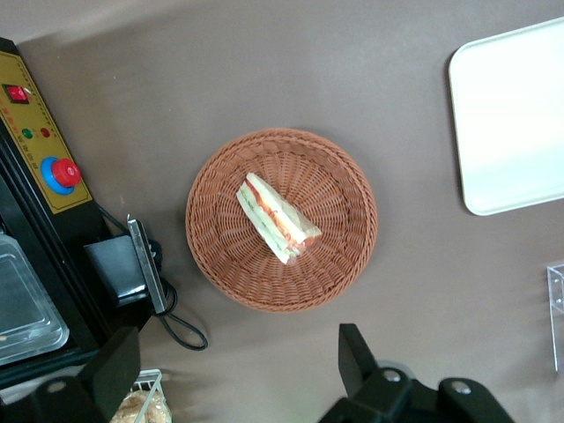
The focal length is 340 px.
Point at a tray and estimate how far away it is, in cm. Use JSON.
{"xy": [511, 122], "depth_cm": 52.3}
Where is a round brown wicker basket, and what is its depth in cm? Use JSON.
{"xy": [340, 175], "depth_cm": 52.6}
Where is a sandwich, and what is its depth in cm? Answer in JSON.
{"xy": [276, 218], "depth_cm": 48.3}
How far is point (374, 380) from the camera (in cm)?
10.1
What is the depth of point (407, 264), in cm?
59.5
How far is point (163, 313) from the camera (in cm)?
60.8
